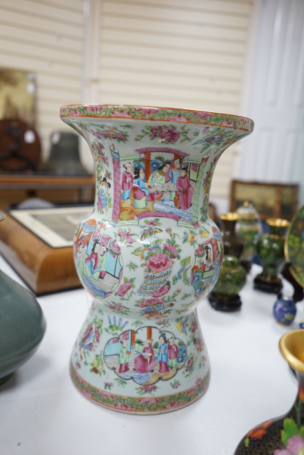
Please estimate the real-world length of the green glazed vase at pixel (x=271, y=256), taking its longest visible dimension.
15.5 cm
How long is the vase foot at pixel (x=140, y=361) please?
18.0 cm
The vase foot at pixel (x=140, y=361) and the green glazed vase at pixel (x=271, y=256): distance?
47.5 cm
